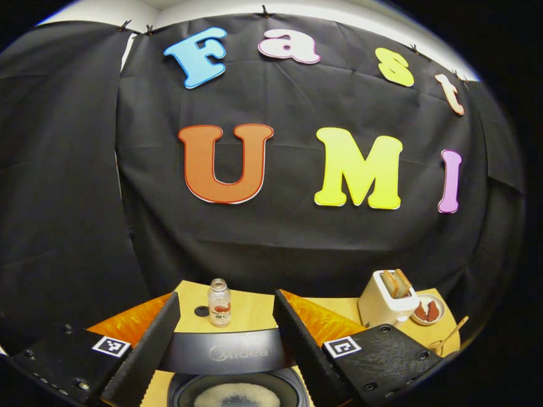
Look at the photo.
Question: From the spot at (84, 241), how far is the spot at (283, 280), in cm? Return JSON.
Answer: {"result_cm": 77.5}

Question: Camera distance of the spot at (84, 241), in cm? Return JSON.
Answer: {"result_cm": 47.2}

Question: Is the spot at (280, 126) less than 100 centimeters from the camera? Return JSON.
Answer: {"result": true}

